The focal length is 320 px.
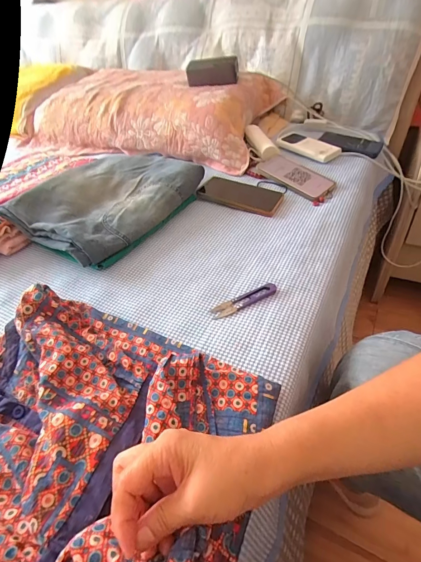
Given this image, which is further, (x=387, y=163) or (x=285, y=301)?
(x=387, y=163)

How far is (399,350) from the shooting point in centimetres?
35.9

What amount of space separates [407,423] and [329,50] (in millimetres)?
920

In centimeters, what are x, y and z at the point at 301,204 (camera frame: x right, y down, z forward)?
(17.8, -15.0, 62.1)

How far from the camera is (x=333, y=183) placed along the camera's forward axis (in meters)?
0.650

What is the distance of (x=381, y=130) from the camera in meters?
0.854

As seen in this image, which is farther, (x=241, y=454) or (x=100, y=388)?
(x=100, y=388)

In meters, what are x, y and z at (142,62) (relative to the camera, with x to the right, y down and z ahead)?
(-0.234, -0.749, 1.087)

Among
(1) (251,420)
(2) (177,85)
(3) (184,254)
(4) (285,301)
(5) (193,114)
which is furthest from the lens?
(2) (177,85)

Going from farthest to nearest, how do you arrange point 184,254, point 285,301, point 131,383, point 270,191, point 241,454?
1. point 270,191
2. point 184,254
3. point 285,301
4. point 131,383
5. point 241,454

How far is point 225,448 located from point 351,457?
103 millimetres

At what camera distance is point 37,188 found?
582 millimetres

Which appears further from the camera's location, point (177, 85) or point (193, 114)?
point (177, 85)

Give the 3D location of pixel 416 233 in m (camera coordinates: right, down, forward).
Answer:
(0.570, -0.131, 0.874)

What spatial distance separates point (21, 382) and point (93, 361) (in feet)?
0.293

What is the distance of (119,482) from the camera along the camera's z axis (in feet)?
0.742

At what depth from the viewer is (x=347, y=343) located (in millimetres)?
650

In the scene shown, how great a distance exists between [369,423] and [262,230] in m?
0.379

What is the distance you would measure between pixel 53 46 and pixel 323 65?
3.419 ft

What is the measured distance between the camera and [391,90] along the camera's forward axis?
0.794 m

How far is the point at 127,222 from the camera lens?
1.775 ft

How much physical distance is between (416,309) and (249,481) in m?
0.997

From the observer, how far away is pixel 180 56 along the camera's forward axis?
100.3 centimetres
